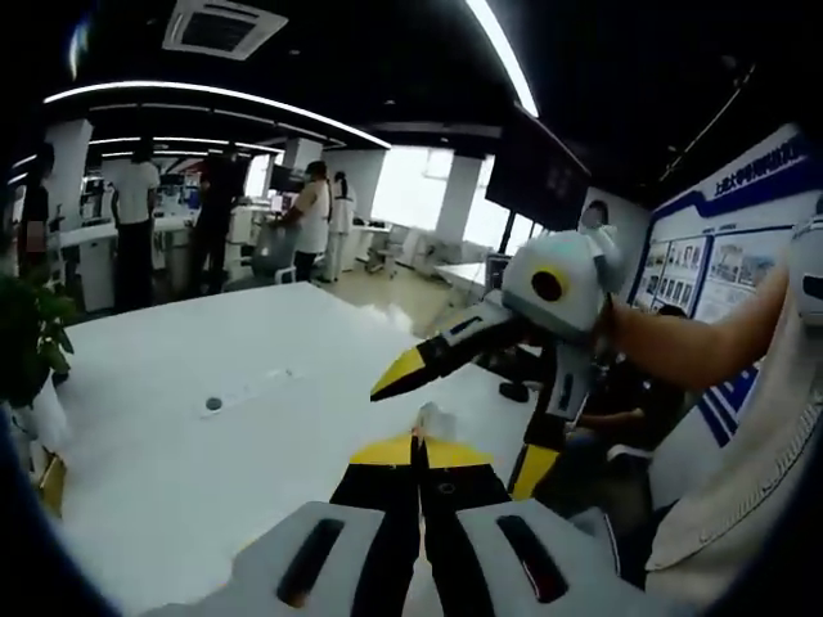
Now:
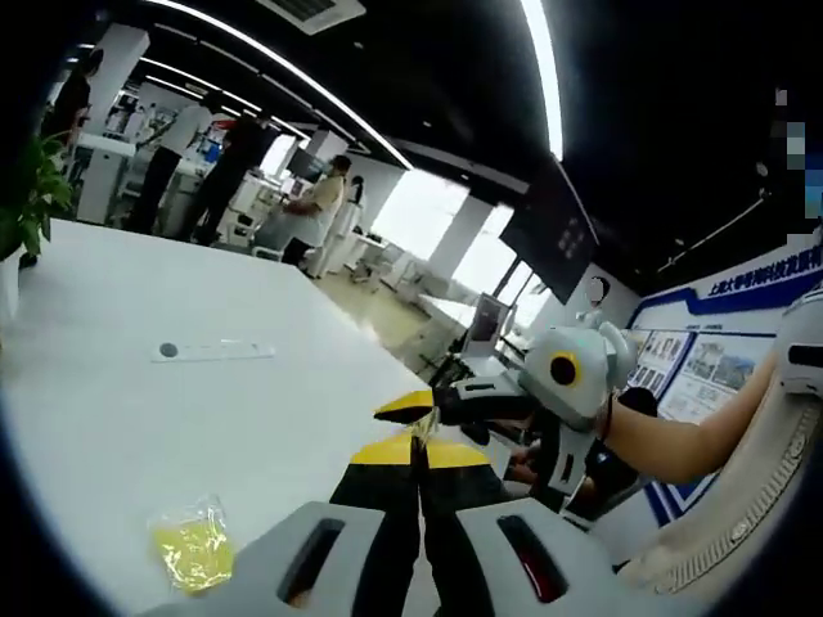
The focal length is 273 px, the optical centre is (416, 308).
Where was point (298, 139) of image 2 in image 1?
[273, 155]
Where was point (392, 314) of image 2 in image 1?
[417, 292]
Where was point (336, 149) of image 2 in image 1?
[312, 152]
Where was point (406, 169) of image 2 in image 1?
[386, 148]
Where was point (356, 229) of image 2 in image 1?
[357, 221]
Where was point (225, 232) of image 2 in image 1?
[232, 268]
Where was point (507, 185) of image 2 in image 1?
[488, 135]
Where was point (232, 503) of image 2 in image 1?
hidden
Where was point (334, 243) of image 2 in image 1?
[340, 241]
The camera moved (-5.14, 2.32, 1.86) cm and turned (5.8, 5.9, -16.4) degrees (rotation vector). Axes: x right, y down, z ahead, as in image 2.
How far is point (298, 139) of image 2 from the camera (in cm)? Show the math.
In image 1: (273, 155)
Lens distortion: too large to triangulate
Depth by eye ~ 559.6 cm
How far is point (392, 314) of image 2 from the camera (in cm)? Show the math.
In image 1: (417, 292)
Lens distortion: small
Without the rotation = (417, 292) rotated by (-5.8, -5.9, 16.4) degrees = (390, 316)
Parallax in x = 390 - 392 = -2 px, too small to triangulate
Depth by eye ~ 440.2 cm
